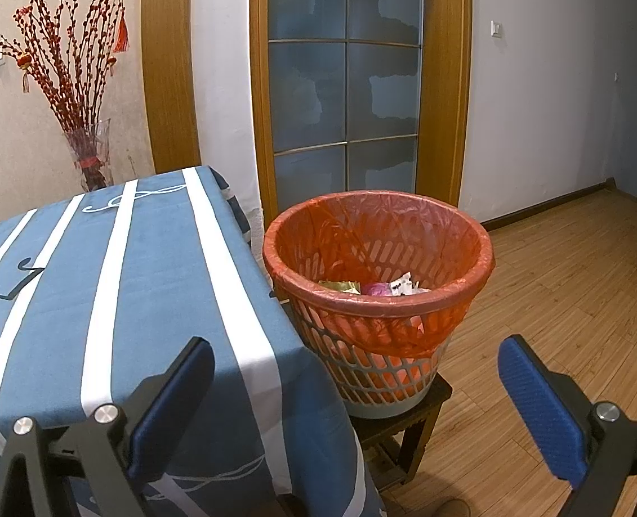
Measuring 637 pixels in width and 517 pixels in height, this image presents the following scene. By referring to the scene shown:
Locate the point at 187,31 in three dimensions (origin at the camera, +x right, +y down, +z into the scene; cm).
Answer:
(-42.8, -68.9, 84.8)

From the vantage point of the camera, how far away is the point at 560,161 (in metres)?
2.044

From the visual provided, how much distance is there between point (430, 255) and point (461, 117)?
4.125 feet

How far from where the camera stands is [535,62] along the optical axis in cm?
151.7

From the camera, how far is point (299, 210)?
1.601 feet

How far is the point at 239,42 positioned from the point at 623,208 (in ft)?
11.168

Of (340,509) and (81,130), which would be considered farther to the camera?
(81,130)

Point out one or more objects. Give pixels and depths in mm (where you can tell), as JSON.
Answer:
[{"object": "waste basket", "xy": [379, 272], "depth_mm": 578}, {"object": "small dark stool", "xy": [405, 418], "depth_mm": 485}, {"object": "glass door", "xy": [345, 64]}]

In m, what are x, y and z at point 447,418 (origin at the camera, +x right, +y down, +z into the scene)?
(0.381, 0.498, 0.926)

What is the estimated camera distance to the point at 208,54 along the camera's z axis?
929 millimetres

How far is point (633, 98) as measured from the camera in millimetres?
2302

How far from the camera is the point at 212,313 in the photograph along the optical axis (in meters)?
0.288

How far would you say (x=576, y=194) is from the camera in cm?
240.0

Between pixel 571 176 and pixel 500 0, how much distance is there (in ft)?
5.474

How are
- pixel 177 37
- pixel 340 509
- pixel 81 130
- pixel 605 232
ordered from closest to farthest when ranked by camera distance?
pixel 340 509 → pixel 81 130 → pixel 177 37 → pixel 605 232

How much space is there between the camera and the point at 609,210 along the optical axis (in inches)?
88.55

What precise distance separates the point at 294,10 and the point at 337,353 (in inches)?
56.22

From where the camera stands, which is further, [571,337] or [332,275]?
[571,337]
